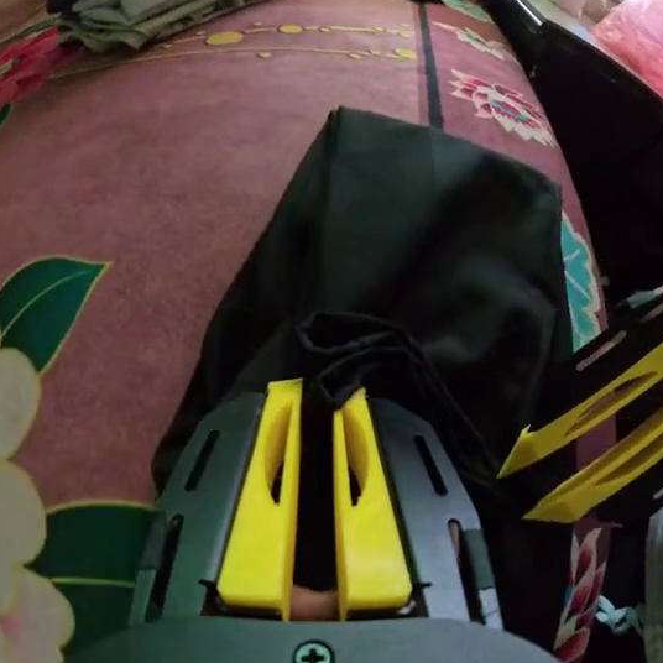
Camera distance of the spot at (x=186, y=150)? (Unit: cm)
27.9 centimetres.
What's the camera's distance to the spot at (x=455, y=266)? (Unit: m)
0.227 metres.
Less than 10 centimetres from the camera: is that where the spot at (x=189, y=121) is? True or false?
False.
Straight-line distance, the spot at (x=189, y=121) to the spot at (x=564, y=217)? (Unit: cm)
39.1 centimetres.
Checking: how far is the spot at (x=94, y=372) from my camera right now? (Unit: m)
0.196 metres.
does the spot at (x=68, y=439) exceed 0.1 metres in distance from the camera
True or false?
True.
